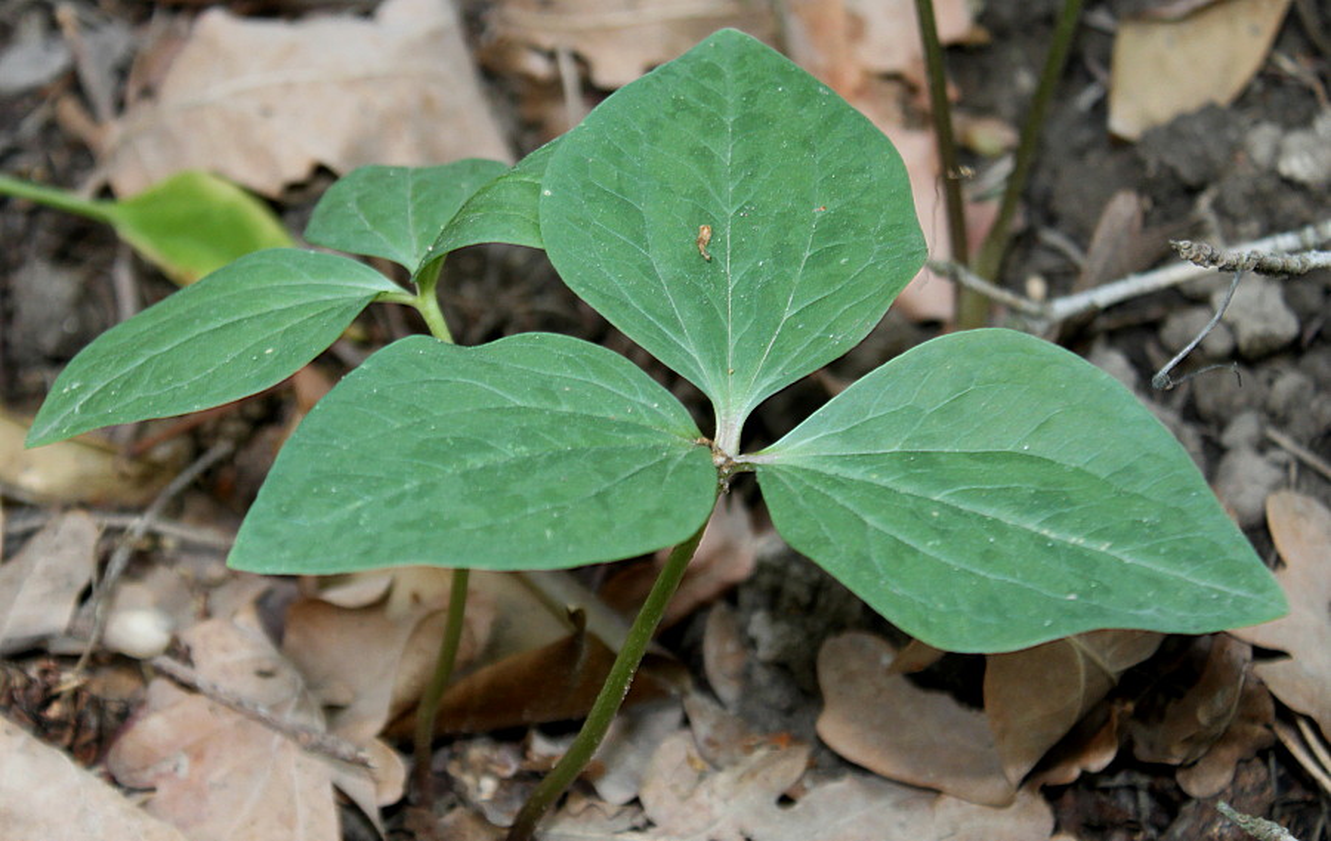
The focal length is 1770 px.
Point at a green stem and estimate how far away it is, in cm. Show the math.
Position in the image: (459, 580)
Endpoints: (428, 806), (437, 260)
Size in pixels = √((437 − 428)² + (806 − 260)²) = 546 px
Physical size ≈ 11.1 cm
Depth = focal length × physical size ÷ size in pixels = 1770 × 11.1 ÷ 546 = 36.0 cm
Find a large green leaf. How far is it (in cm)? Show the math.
Position in the image: (1009, 503)
Endpoints: (752, 458), (1279, 591)
Size in pixels = √((1279 − 752)² + (591 − 458)²) = 544 px
Physical size ≈ 8.9 cm
Depth = focal length × physical size ÷ size in pixels = 1770 × 8.9 ÷ 544 = 29.0 cm
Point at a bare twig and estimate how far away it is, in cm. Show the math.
Position in the image: (136, 535)
Endpoints: (74, 668), (216, 444)
Size in pixels = √((216 − 74)² + (668 − 444)²) = 265 px
Physical size ≈ 6.3 cm
Depth = focal length × physical size ÷ size in pixels = 1770 × 6.3 ÷ 265 = 42.1 cm
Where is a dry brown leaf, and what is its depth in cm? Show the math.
Position in the image: (814, 807)
Endpoints: (645, 790), (1049, 825)
Size in pixels = √((1049 − 645)² + (825 − 790)²) = 406 px
Physical size ≈ 8.4 cm
Depth = focal length × physical size ÷ size in pixels = 1770 × 8.4 ÷ 406 = 36.6 cm
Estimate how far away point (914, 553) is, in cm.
28.6
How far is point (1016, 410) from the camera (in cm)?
29.8
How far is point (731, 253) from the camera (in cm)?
32.2
